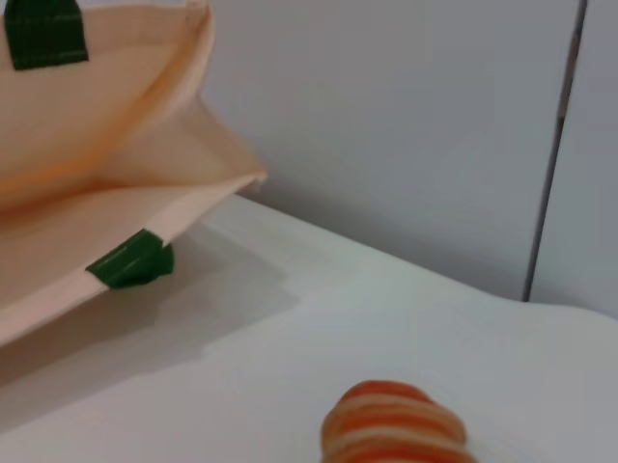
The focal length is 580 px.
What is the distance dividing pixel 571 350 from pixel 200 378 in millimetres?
215

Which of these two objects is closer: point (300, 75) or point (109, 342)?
point (109, 342)

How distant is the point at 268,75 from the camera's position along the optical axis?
0.50m

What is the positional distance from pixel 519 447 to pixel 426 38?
0.858 ft

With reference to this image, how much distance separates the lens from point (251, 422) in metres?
0.29

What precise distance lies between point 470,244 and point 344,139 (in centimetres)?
13.2

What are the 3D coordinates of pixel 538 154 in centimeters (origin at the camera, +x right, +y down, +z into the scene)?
(14.4, -5.0, 38.0)

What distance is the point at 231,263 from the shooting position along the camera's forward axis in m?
0.44

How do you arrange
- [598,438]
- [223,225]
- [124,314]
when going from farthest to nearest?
[223,225]
[124,314]
[598,438]

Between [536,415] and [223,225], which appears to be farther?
[223,225]

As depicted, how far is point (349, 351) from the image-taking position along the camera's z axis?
0.34m

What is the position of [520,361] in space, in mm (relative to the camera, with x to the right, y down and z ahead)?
(118, 74, 337)

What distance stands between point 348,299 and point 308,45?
20.7 centimetres

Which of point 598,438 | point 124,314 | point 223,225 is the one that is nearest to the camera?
point 598,438

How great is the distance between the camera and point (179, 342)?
1.149 feet

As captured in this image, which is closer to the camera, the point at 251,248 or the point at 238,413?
the point at 238,413

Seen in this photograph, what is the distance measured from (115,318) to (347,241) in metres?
0.19

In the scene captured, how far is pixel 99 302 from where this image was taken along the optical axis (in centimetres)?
39.0

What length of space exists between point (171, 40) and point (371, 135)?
0.17 meters

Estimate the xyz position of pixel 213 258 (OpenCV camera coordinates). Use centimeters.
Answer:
(-7.7, 2.0, 44.3)

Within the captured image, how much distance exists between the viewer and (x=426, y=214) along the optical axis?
45.8 cm

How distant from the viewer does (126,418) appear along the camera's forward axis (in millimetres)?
296

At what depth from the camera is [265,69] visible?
0.50 metres
